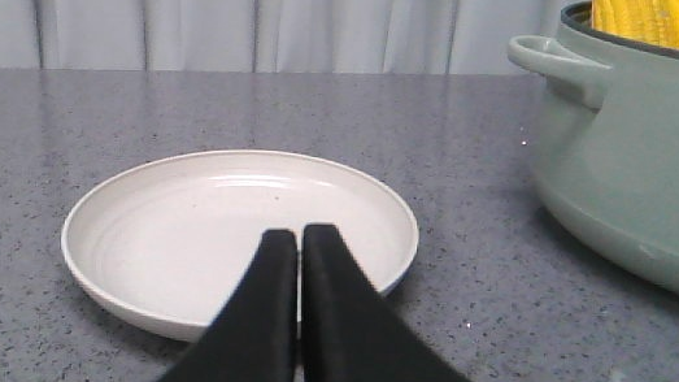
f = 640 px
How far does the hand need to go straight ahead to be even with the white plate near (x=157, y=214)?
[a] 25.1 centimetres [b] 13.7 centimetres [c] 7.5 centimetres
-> [a] 25.1 centimetres
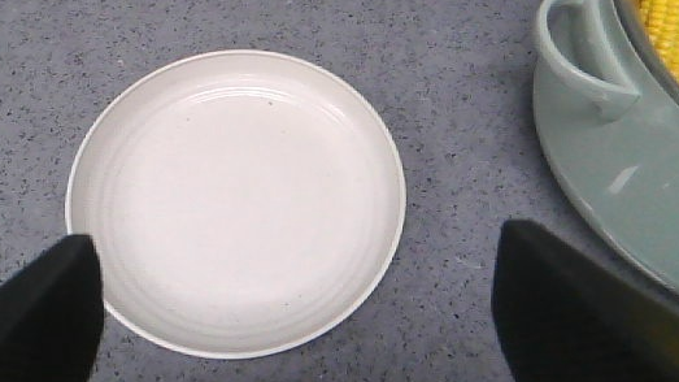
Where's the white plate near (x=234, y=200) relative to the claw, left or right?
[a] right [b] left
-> [b] left
